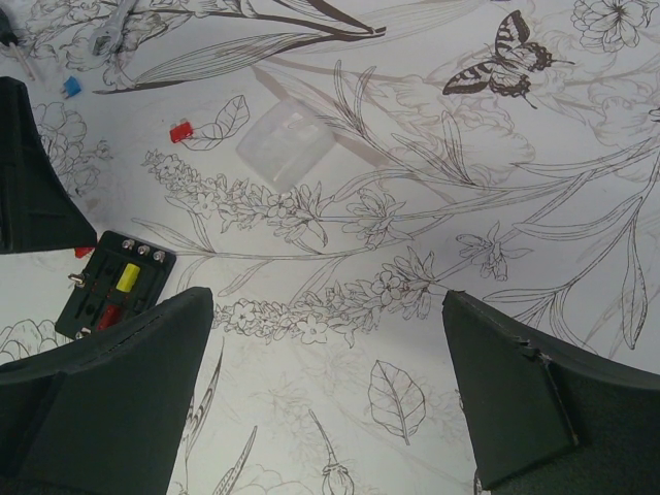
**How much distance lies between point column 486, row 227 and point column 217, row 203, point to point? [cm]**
19.8 centimetres or so.

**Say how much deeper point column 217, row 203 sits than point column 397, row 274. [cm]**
Approximately 4.5 centimetres.

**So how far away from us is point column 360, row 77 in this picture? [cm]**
I'd estimate 32.2 centimetres.

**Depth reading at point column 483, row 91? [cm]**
The depth is 29.6 centimetres.

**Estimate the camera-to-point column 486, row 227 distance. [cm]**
Maybe 26.6 centimetres.

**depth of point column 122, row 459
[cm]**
Its depth is about 8.6 centimetres.

